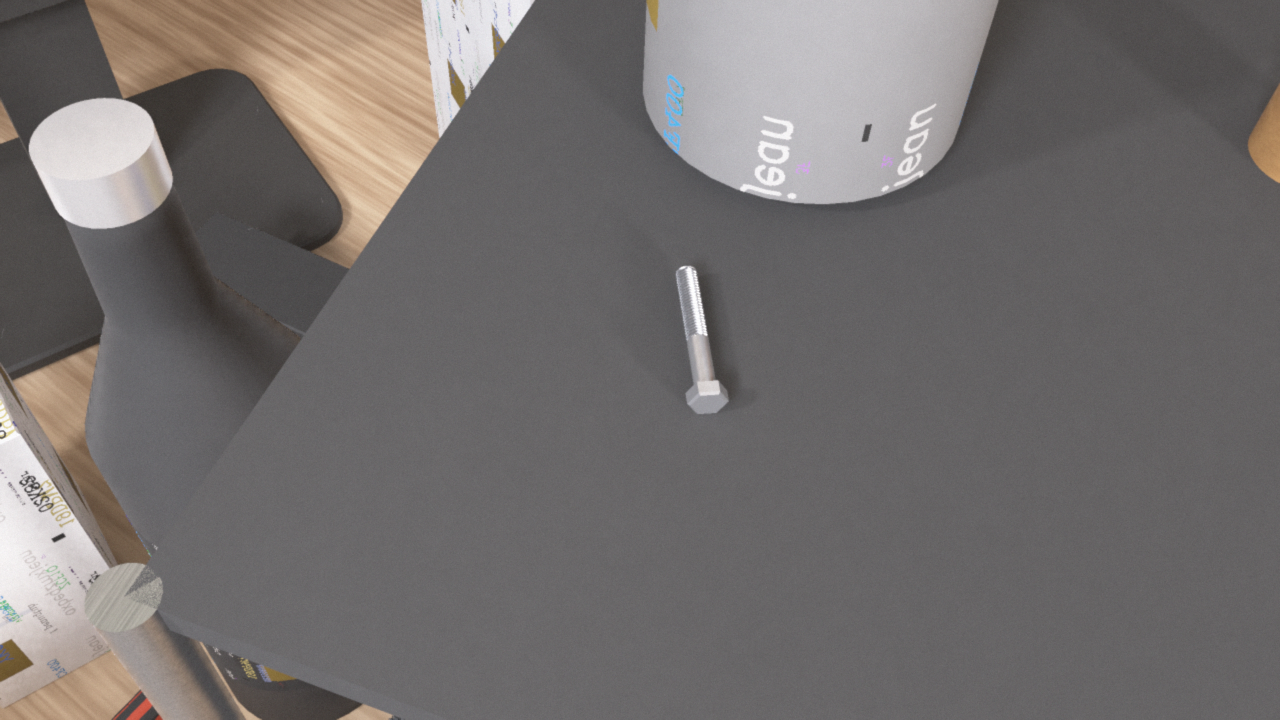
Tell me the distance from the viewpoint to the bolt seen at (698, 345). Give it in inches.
10.5in
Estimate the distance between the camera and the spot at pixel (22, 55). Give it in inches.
23.9in
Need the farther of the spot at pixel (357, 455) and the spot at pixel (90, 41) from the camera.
the spot at pixel (90, 41)
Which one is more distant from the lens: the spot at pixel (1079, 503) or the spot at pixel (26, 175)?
the spot at pixel (26, 175)
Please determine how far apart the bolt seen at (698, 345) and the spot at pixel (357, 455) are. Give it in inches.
3.0in
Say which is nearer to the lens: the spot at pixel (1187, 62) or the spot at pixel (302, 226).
the spot at pixel (1187, 62)
